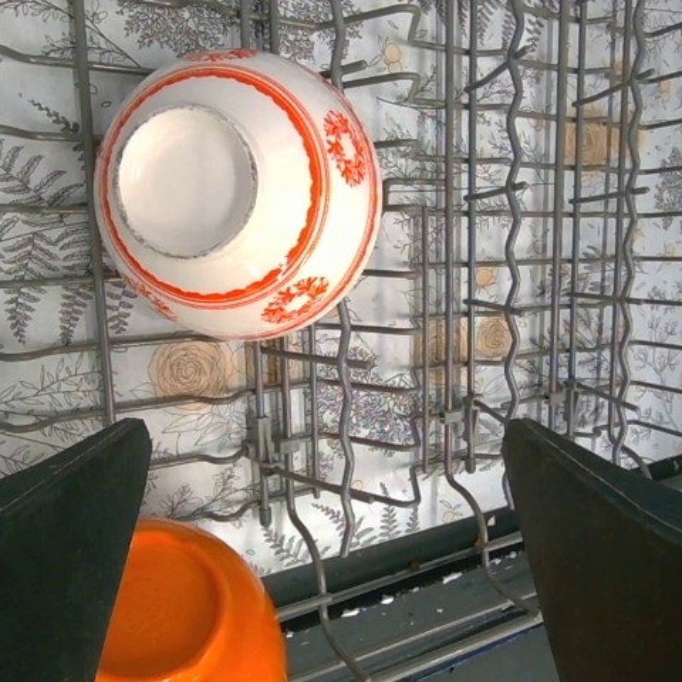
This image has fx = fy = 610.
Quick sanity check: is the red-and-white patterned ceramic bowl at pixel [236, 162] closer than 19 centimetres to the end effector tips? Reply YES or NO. YES
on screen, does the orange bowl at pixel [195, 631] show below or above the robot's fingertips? The orange bowl at pixel [195, 631] appears below the robot's fingertips in the picture.
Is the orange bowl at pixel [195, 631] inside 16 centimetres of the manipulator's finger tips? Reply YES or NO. YES
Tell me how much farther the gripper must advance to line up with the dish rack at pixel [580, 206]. Still 24.5 centimetres.
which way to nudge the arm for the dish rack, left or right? That's right.
